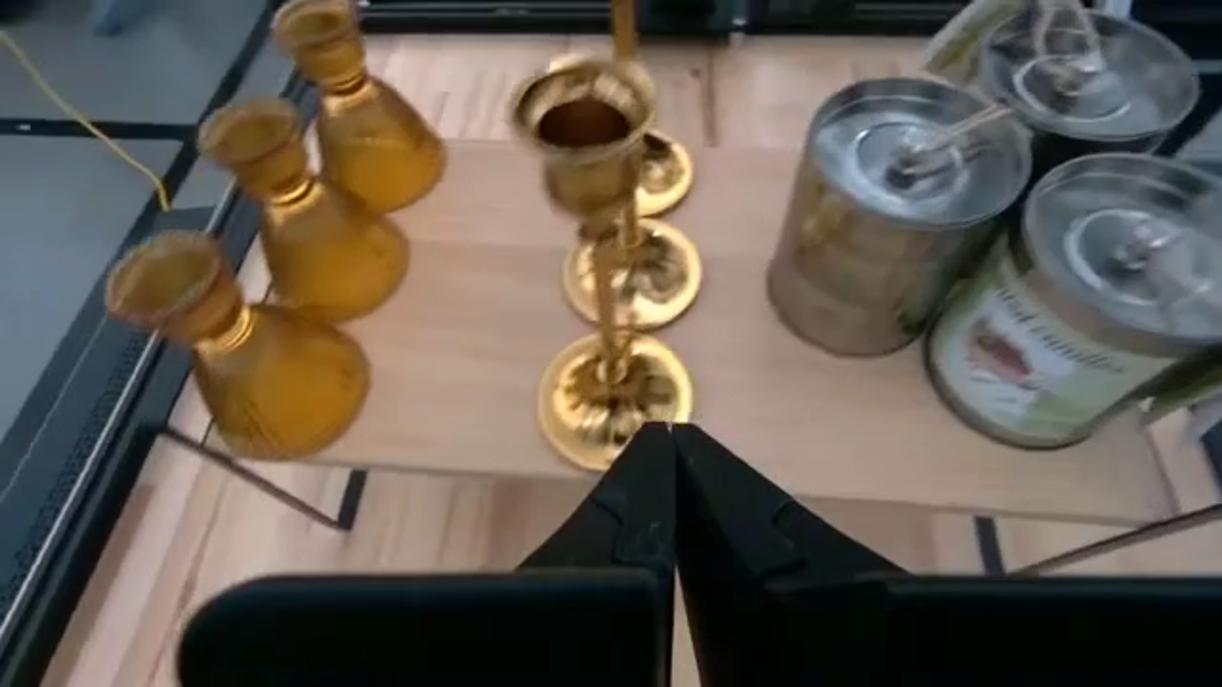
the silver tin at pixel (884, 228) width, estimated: 70 mm
